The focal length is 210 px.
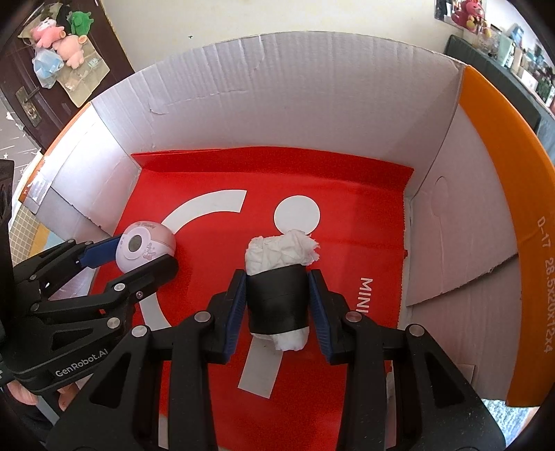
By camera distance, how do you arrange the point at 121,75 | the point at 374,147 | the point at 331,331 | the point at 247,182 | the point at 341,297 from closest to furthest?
the point at 331,331
the point at 341,297
the point at 374,147
the point at 247,182
the point at 121,75

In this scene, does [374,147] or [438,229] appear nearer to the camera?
[438,229]

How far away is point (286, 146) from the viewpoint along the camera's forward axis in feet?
0.460

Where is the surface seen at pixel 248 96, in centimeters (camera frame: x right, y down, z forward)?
(-1.6, -7.6, 11.4)

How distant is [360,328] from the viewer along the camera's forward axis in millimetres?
65

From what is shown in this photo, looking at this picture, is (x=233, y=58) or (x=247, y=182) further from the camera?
(x=247, y=182)

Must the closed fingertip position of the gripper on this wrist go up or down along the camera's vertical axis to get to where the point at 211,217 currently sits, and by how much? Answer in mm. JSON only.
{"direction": "up", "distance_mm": 40}

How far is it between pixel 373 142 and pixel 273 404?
0.545ft

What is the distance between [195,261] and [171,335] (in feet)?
0.269

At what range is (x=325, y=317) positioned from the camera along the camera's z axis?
0.246 feet

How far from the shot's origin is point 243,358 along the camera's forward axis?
107 mm

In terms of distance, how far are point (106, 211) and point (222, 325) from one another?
0.186m

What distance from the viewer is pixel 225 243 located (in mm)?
148

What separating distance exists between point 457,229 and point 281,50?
12.3 cm

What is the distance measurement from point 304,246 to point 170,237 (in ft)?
0.307

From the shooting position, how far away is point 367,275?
119mm

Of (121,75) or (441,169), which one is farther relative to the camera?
(121,75)

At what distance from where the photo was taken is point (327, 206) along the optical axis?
0.477 ft

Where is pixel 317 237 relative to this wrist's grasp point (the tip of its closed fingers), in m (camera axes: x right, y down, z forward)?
(0.026, -0.026, 0.008)

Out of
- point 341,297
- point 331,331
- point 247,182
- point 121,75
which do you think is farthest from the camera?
point 121,75

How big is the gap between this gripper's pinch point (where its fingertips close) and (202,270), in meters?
0.053

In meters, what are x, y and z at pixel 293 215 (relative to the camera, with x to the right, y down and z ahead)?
(0.012, -0.004, 0.148)

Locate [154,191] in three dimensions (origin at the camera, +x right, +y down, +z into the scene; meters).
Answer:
(-0.120, -0.030, 0.186)

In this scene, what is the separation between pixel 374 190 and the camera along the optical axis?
142mm

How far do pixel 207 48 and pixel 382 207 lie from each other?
0.152 meters

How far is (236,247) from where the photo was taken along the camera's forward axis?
145mm

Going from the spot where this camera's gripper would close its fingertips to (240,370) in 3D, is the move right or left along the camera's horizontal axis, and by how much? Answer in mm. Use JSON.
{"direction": "left", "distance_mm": 22}
